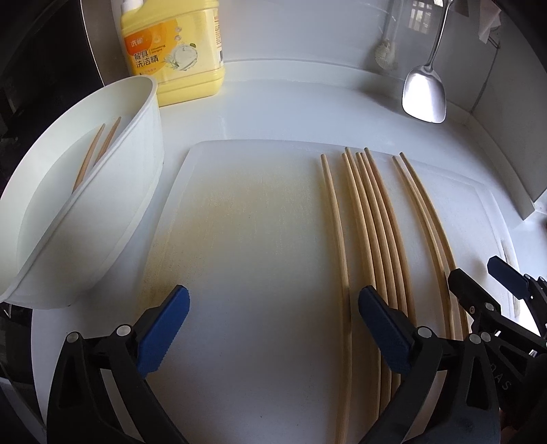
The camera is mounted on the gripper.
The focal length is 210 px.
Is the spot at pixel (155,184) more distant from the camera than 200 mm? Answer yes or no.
No
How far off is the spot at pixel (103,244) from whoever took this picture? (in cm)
Depth: 10 cm.
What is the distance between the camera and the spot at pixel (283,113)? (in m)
The depth is 0.23 m.
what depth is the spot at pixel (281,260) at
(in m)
Close to 0.13 m.
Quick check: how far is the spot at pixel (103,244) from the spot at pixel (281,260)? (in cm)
I get 12 cm.
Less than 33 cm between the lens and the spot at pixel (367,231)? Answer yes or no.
Yes
